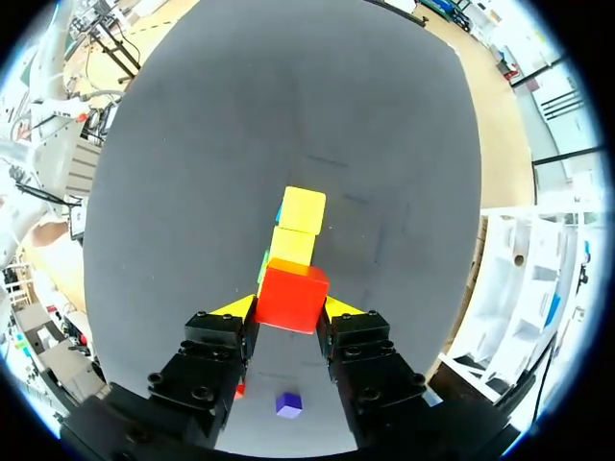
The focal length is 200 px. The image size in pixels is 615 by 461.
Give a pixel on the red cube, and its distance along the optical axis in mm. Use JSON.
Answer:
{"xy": [291, 296], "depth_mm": 89}

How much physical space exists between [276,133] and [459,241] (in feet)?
1.051

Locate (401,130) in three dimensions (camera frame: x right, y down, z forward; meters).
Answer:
(0.152, -0.135, 0.240)

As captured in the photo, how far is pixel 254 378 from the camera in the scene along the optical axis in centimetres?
23.0

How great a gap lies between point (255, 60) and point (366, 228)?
0.289 metres

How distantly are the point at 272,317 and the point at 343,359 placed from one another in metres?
0.041

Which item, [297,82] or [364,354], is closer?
[364,354]

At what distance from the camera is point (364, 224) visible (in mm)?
237

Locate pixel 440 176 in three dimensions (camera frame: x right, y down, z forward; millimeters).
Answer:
(221, -73, 245)

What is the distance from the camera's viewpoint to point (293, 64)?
22.9 centimetres

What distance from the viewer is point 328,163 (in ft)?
0.766

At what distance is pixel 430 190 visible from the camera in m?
0.243

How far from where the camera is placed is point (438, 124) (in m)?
0.244

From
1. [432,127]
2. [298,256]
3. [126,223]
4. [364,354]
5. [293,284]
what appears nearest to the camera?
[364,354]

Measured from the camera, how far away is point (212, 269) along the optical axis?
0.225 m

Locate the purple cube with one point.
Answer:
(287, 403)

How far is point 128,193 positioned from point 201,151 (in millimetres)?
130

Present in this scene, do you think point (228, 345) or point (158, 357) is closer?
point (228, 345)

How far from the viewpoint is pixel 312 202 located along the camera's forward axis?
0.473 ft
